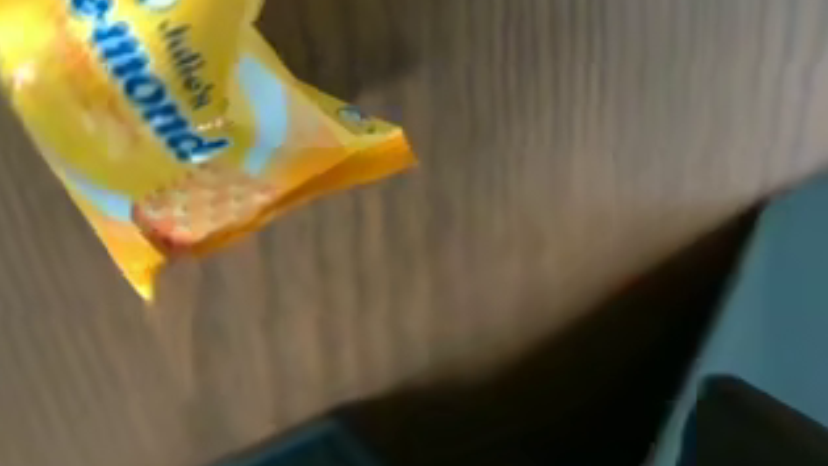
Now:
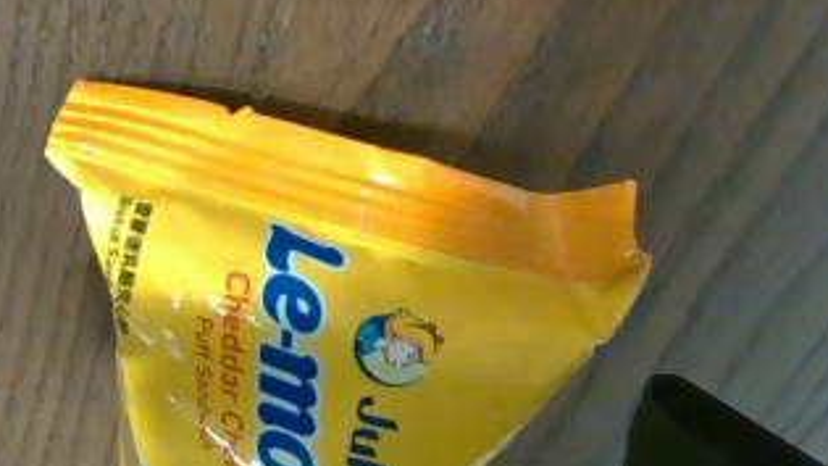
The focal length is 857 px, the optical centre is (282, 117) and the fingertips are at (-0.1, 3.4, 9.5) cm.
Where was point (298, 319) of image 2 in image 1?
[101, 5]
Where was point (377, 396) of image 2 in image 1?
[167, 17]
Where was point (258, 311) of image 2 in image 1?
[76, 17]
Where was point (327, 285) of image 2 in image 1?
out of view
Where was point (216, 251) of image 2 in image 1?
[33, 3]
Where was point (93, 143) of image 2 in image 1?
out of view
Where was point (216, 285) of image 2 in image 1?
[45, 20]
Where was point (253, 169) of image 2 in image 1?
out of view
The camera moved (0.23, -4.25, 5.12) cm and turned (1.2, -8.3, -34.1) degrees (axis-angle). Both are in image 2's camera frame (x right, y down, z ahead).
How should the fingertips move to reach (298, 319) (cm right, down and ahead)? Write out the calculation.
In image 1: (101, 5)
Lens distortion: small
Corrected for the turn = (101, 5) rotated by (-1.2, 8.3, 34.1) degrees = (308, -22)
Parallax in y = -22 − 319 = -341 px
Pixels from centre = -22 − 117 = -139 px
Depth = (focal length × move down − pixels from centre × move ahead) ÷ parallax = (857 × (-4.25) − (-139) × 5.12) ÷ (-341) = (-3642.25 − (-711.68)) ÷ (-341) = -2930.57 ÷ (-341) = 8.6 cm
Right of the camera = (x − centre x) × depth ÷ focal length = (298 − 282) × 8.6 ÷ 857 = 0.2 cm
Down from the camera = (y − centre y) × depth ÷ focal length = (319 − 117) × 8.6 ÷ 857 = 2.0 cm
Offset = (right, down, depth) − fingertips = (0.2, 2.0, 8.6) − (-0.1, 3.4, 9.5) = (0.3, -1.4, -0.9) cm
Between the fingers? maybe
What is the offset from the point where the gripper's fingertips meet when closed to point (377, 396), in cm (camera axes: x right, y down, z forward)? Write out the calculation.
In image 1: (167, 17)
Lens distortion: small
Corrected for the turn = (167, 17) rotated by (-1.2, 8.3, 34.1) degrees = (355, 23)
Parallax in y = 23 − 396 = -373 px
Pixels from centre = 23 − 117 = -94 px
Depth = (focal length × move down − pixels from centre × move ahead) ÷ parallax = (857 × (-4.25) − (-94) × 5.12) ÷ (-373) = (-3642.25 − (-481.28)) ÷ (-373) = -3160.97 ÷ (-373) = 8.5 cm
Right of the camera = (x − centre x) × depth ÷ focal length = (377 − 282) × 8.5 ÷ 857 = 0.9 cm
Down from the camera = (y − centre y) × depth ÷ focal length = (396 − 117) × 8.5 ÷ 857 = 2.8 cm
Offset = (right, down, depth) − fingertips = (0.9, 2.8, 8.5) − (-0.1, 3.4, 9.5) = (1.0, -0.6, -1.0) cm
Between the fingers? maybe
